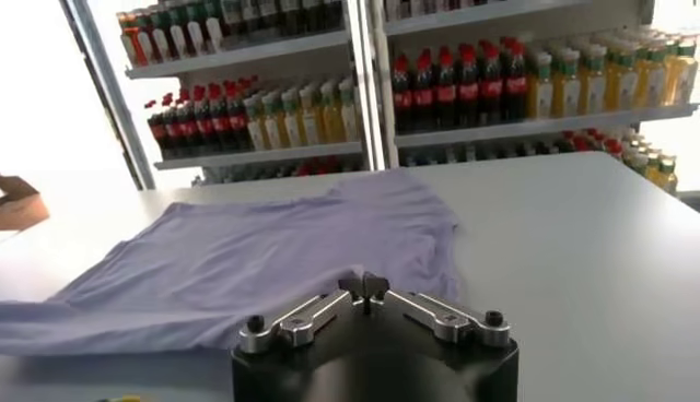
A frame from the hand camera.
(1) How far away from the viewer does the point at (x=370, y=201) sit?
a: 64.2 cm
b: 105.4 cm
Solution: a: 64.2 cm
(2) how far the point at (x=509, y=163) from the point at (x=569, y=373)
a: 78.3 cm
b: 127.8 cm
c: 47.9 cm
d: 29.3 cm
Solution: c: 47.9 cm
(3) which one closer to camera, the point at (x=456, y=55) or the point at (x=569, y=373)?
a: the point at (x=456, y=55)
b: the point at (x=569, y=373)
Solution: b: the point at (x=569, y=373)
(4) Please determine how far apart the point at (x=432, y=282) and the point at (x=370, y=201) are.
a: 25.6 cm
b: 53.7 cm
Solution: a: 25.6 cm
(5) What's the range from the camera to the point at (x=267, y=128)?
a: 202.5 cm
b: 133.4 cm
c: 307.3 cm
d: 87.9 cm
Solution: b: 133.4 cm
